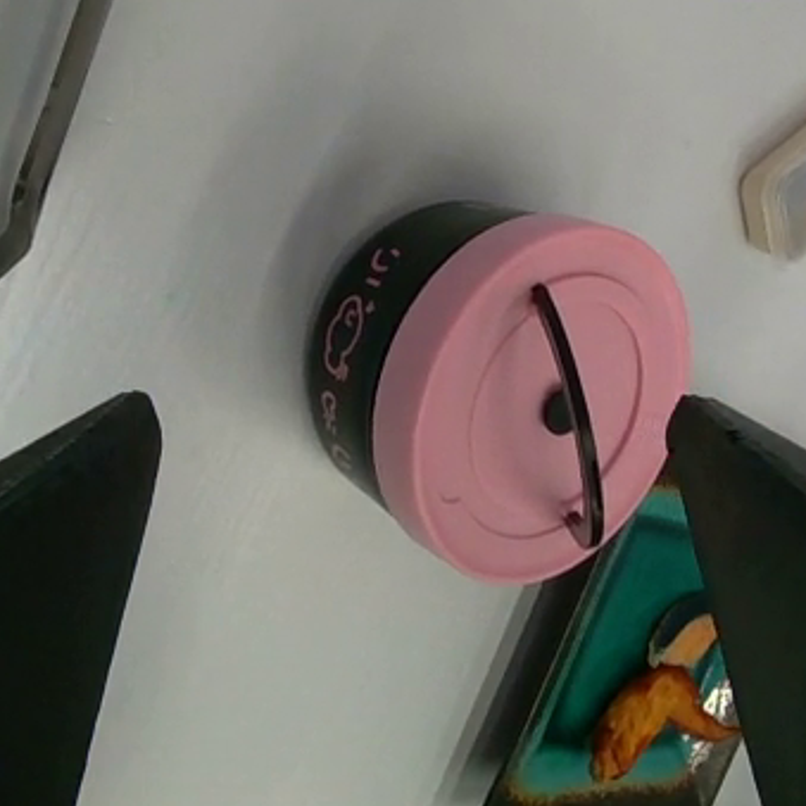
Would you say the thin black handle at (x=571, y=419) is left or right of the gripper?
Right, no doubt.
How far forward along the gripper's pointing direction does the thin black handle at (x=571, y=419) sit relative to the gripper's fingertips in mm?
Approx. 83 mm.
